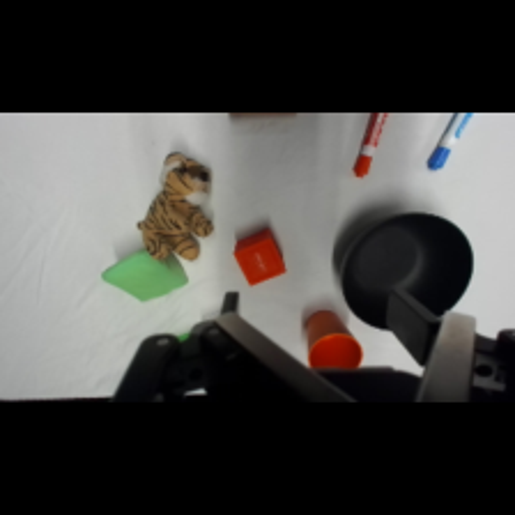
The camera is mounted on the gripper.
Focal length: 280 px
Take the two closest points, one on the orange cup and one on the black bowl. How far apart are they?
2 cm.
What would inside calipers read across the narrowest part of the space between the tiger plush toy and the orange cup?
20 cm.
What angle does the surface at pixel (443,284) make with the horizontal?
65°.
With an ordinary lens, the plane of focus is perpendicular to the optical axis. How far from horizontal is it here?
19°.
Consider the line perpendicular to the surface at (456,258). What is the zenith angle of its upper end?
66°.
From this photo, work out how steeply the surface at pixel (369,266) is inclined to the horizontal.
3°.
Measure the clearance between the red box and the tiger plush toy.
4 cm.
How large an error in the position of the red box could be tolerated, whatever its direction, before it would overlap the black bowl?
8 cm.
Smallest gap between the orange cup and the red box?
10 cm.
